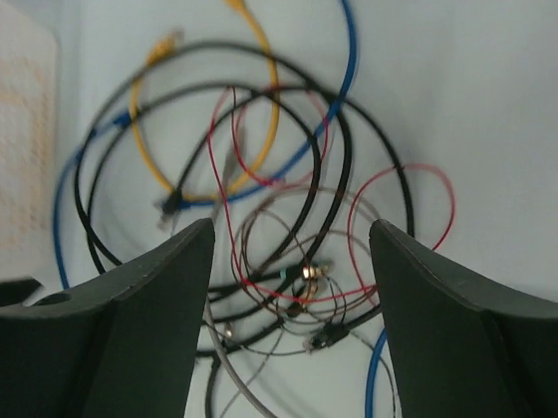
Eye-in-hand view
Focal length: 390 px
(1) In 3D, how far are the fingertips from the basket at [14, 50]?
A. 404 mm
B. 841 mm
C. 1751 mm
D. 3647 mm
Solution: A. 404 mm
